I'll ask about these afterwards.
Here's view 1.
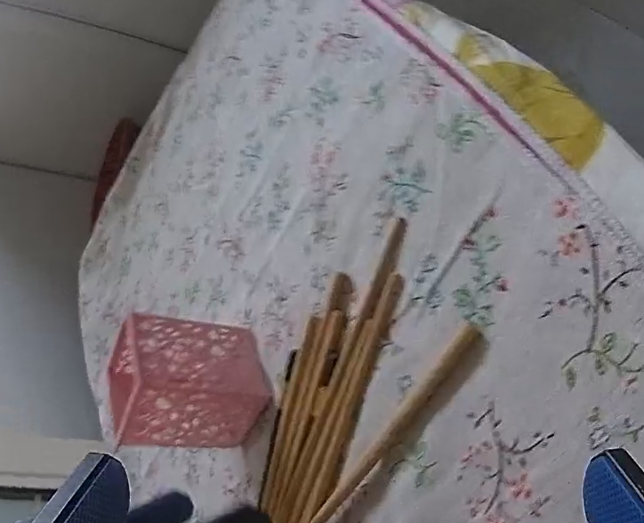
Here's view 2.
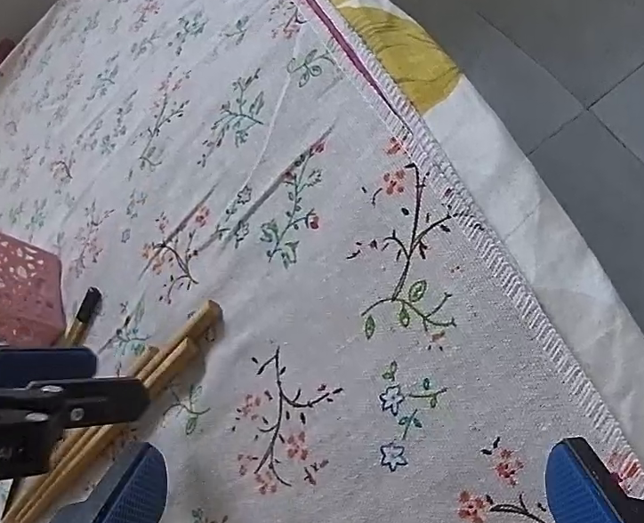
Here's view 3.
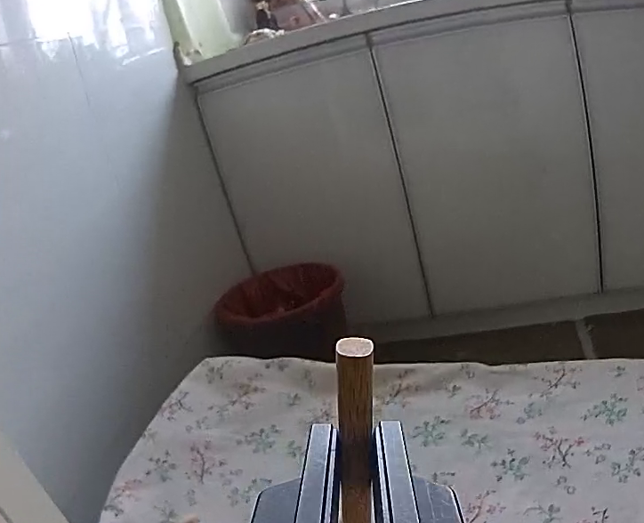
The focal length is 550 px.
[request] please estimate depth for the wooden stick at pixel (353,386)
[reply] ~10.8 cm.
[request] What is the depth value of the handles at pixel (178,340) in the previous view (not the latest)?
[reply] ~23.8 cm.
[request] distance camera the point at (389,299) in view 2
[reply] ~18.2 cm.
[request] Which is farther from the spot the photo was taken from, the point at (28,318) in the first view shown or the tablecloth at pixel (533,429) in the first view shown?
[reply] The point at (28,318) in the first view shown.
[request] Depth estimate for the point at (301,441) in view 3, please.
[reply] ~60.8 cm.
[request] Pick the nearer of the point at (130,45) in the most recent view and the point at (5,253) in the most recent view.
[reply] The point at (5,253) in the most recent view.
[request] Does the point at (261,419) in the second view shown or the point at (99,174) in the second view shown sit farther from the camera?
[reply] The point at (99,174) in the second view shown.
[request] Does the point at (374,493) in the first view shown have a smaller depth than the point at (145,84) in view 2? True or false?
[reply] True.
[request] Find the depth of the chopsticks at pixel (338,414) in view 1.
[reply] ~30.3 cm.
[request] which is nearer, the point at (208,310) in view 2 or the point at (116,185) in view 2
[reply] The point at (208,310) in view 2.
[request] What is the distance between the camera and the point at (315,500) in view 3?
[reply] ~8.8 cm.
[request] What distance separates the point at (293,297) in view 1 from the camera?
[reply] ~37.0 cm.
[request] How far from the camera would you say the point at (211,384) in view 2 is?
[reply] ~22.3 cm.
